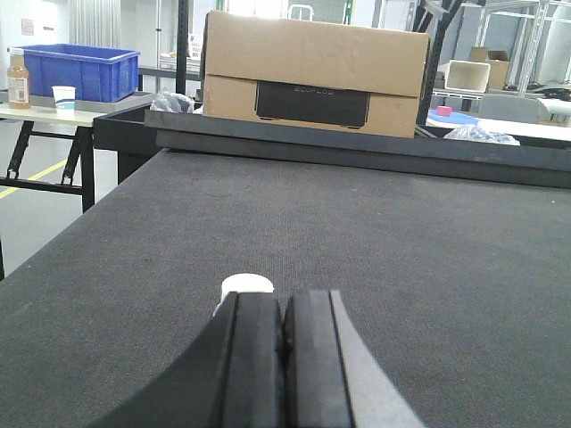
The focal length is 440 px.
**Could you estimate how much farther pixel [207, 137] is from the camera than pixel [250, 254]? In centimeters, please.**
38 cm.

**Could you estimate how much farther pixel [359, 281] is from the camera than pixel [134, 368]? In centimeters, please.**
16 cm.

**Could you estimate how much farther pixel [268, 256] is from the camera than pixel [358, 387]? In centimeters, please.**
45 cm.

